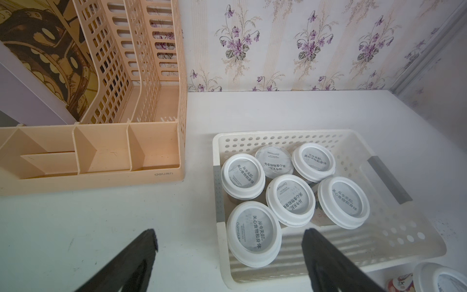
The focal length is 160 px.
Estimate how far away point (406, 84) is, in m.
0.635
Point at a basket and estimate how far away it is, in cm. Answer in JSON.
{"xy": [396, 238], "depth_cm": 25.9}
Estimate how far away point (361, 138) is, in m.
0.322
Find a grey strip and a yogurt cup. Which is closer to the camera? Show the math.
Grey strip: at (383, 172), depth ≈ 27.8 cm
Yogurt cup: at (253, 228), depth ≈ 21.6 cm
Compare the depths: 21.6 < 27.8
Closer: yogurt cup
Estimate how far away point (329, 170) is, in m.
0.268
